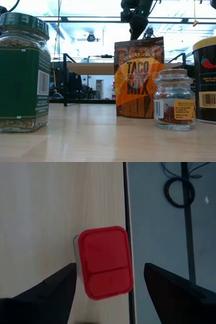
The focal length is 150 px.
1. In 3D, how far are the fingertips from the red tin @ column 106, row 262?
2.4 centimetres.
